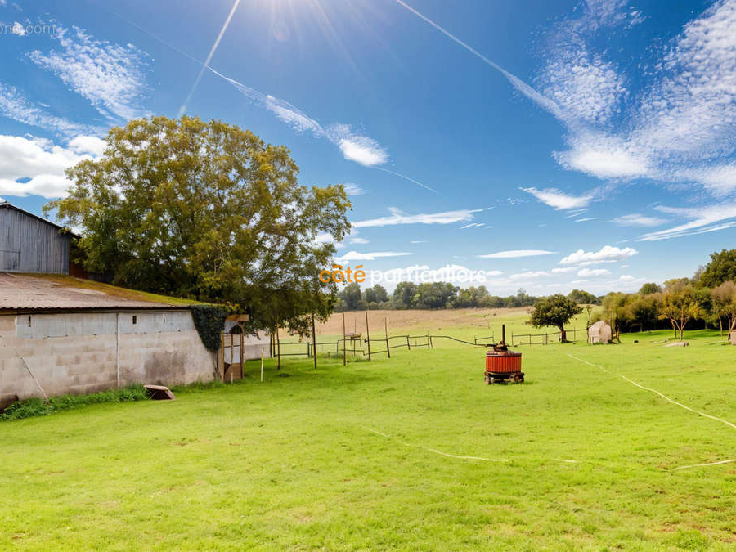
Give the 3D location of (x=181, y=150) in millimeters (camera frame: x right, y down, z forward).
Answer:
(-10361, -7020, 27163)

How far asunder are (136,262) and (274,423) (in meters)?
16.6

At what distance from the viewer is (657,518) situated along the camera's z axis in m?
6.38

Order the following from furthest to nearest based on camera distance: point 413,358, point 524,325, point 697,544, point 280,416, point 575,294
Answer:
1. point 524,325
2. point 575,294
3. point 413,358
4. point 280,416
5. point 697,544

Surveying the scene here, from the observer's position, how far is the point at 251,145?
28379 mm

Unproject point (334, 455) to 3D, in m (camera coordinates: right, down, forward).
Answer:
(-0.68, 3.83, 10.03)

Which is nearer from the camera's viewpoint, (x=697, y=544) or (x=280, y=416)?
(x=697, y=544)

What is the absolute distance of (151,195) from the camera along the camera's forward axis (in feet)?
88.5

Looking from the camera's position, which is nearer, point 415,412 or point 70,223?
point 415,412

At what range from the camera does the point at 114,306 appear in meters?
19.1

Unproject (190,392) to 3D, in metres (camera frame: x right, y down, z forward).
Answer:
(-7.53, 5.02, 20.72)

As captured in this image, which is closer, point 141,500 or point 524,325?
point 141,500

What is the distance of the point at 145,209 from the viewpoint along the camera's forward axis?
2686cm

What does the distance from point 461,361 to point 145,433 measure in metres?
23.0

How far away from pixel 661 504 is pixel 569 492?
1340 mm

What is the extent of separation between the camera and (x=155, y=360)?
20884 millimetres

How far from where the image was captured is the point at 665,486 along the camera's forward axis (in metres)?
7.49

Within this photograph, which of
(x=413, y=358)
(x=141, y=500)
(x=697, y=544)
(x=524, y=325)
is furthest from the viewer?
(x=524, y=325)

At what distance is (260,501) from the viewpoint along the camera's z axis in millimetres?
7462

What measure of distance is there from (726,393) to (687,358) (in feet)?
40.7

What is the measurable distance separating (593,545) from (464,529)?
165cm

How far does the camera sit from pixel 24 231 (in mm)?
26683

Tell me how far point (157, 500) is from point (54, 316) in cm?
1294
